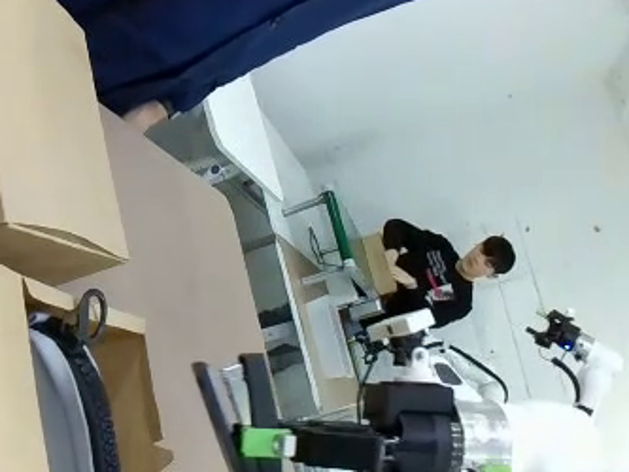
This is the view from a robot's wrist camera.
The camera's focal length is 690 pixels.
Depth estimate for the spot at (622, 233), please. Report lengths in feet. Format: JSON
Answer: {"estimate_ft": 11.9}
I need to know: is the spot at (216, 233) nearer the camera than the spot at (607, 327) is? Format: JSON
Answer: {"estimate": true}
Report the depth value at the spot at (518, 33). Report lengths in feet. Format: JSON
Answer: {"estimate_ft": 11.0}
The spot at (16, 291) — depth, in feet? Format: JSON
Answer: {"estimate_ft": 1.3}
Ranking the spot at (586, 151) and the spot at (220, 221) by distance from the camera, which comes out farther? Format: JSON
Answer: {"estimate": "spot at (586, 151)"}
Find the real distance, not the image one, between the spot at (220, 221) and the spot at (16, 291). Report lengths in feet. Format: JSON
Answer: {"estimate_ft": 2.6}
